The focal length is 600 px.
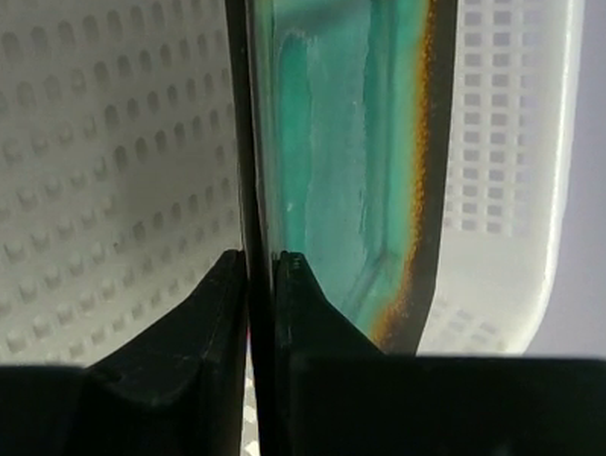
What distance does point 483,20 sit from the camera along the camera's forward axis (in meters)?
0.292

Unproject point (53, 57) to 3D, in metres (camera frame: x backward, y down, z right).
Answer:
(-0.198, -0.059, -0.086)

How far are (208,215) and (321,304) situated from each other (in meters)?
0.170

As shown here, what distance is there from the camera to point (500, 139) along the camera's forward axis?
0.319 meters

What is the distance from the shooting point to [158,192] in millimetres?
244

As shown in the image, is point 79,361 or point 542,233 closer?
point 79,361

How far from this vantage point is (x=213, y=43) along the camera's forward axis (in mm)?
251

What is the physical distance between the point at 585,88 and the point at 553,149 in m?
0.035

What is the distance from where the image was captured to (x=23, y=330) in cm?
21.0

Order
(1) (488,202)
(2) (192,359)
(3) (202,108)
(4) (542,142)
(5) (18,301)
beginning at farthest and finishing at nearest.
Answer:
(1) (488,202), (4) (542,142), (3) (202,108), (5) (18,301), (2) (192,359)

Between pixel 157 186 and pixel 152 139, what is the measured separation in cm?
2.0

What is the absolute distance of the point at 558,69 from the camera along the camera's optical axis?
0.290 m

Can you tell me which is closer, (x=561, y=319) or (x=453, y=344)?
(x=453, y=344)

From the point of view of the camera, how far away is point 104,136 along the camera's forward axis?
0.220 metres

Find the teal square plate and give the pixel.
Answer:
(351, 117)

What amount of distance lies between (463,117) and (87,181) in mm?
202

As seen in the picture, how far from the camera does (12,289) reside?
0.204 meters

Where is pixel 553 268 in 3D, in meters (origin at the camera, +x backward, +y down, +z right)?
(-0.344, 0.023, 0.144)
